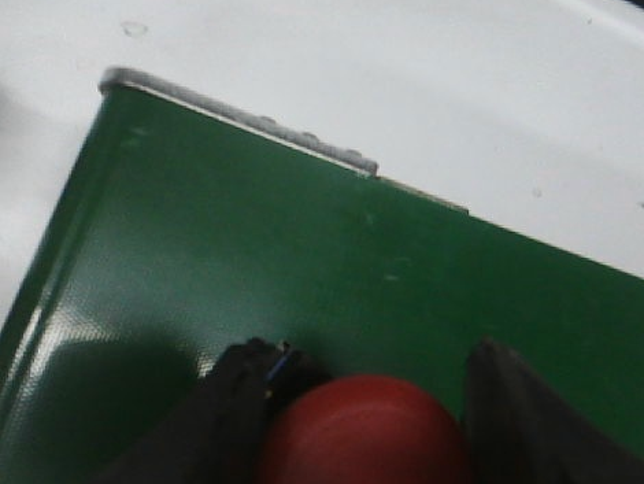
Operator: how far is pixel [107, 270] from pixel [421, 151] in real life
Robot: It's about 15.0 cm.
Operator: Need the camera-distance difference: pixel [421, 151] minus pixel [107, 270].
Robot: The gap is 10.5 cm.
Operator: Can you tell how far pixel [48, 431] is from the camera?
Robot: It's 16.6 cm away.
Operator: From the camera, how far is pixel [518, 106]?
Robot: The camera is 29.8 cm from pixel [518, 106].
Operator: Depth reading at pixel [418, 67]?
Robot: Close to 28.8 cm.
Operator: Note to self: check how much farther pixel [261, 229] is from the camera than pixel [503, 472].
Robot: Roughly 8.8 cm.
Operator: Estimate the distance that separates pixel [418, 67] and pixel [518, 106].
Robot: Somewhere around 5.0 cm.
